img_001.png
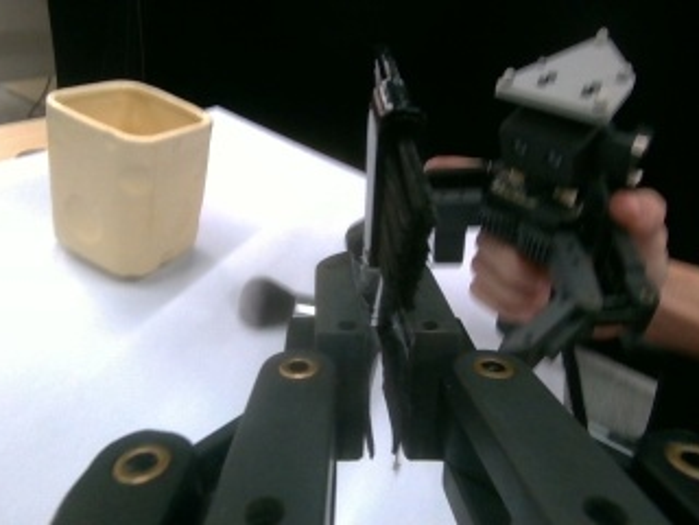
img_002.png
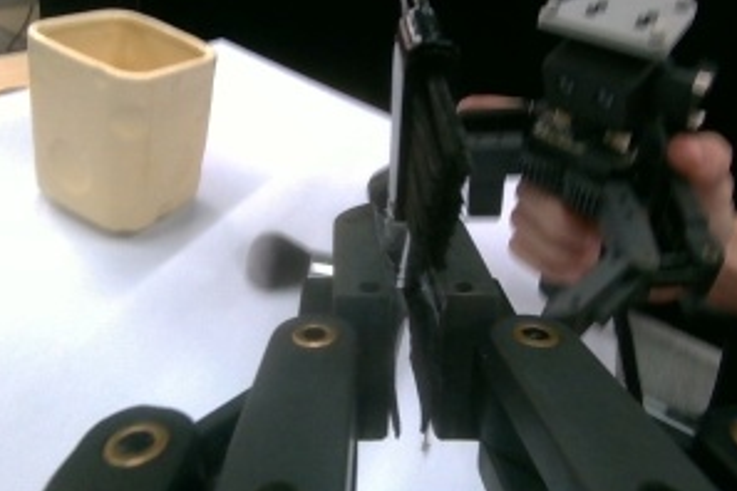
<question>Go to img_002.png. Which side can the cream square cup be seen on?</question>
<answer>left</answer>
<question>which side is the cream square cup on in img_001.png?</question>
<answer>left</answer>
